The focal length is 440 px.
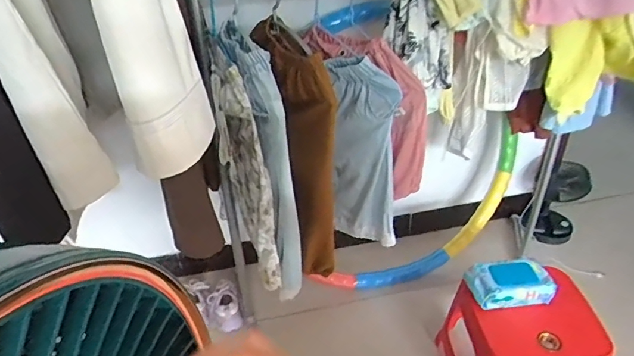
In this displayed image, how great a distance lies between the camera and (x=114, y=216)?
1358mm

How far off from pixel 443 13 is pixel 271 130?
401mm

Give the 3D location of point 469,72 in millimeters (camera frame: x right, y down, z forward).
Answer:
(347, -240, 1003)

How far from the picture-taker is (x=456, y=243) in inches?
54.68

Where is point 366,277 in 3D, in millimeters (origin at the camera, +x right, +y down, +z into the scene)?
(155, 308, 1368)

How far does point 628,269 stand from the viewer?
1320 millimetres

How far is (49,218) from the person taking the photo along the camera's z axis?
651 millimetres

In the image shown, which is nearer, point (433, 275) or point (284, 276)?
point (284, 276)

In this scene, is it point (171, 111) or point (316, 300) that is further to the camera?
point (316, 300)

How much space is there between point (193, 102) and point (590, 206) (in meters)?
1.66

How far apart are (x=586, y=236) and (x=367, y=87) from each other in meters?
1.10

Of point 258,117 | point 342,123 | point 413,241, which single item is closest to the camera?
point 258,117

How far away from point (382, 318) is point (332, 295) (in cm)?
16.4

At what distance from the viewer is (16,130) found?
1.942 ft

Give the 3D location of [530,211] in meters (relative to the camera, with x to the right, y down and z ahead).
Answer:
(0.759, 0.118, 1.564)

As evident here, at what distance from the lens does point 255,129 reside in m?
0.74

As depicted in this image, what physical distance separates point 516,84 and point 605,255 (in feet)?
2.46

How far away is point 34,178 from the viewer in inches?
24.57

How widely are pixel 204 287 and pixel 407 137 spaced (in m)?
0.78

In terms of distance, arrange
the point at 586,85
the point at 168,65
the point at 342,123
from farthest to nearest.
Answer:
the point at 586,85 > the point at 342,123 > the point at 168,65

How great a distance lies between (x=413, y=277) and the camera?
1370mm

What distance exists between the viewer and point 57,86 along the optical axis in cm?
57.4

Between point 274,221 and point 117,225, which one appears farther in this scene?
point 117,225
